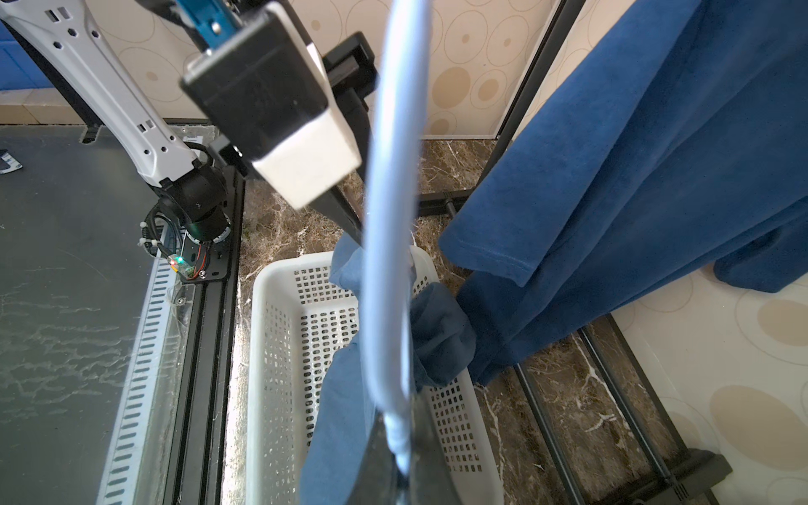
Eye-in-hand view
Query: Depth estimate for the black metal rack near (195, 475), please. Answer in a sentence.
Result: That's 35.9 cm.
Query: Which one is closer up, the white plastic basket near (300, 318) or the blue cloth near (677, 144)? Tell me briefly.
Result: The blue cloth.
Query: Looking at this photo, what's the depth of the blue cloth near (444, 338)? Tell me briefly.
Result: Estimated at 39.3 cm.
